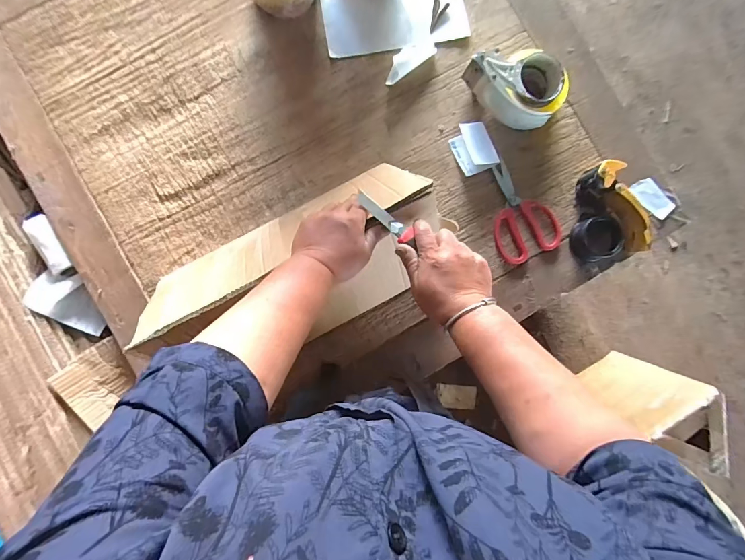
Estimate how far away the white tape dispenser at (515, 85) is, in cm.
64.7
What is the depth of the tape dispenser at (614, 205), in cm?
65.5
